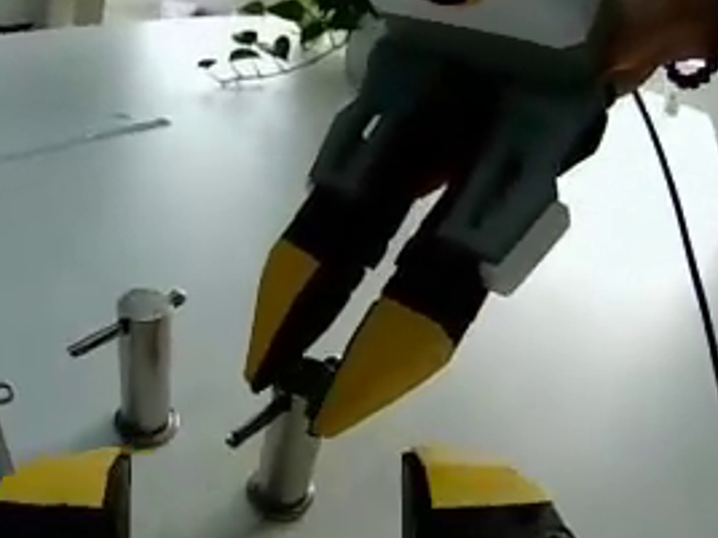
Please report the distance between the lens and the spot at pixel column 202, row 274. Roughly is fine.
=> 326 millimetres.
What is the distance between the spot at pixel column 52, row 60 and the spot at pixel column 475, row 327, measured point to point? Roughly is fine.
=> 720 millimetres.
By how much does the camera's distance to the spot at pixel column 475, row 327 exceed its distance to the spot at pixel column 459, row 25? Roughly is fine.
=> 180 millimetres.
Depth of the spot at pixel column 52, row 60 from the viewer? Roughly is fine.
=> 705 millimetres.
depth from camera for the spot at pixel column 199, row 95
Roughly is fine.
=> 646 millimetres.
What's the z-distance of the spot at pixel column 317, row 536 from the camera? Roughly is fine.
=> 196 millimetres.
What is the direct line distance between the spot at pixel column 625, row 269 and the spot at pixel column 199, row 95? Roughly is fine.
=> 511 millimetres.
